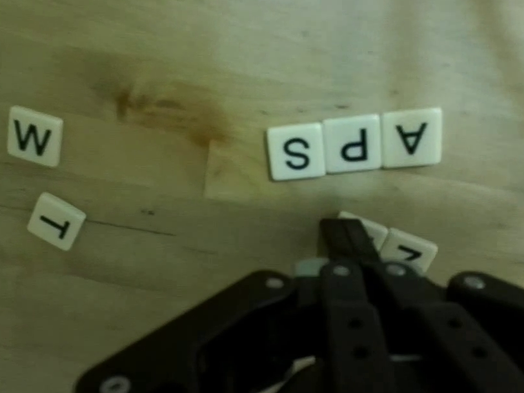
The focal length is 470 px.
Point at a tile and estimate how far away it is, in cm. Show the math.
Position in the image: (293, 141)
Edge pixels: (267, 154), (323, 149)
Span in the image = sqrt((323 - 267)^2 + (154 - 149)^2) = 56 px
Real span: about 1.9 cm
Distance = focal length * real span / span in the image = 470 * 1.9 / 56 = 15.9 cm
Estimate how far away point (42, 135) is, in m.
0.17
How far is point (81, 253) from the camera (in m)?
0.20
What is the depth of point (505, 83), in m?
0.15
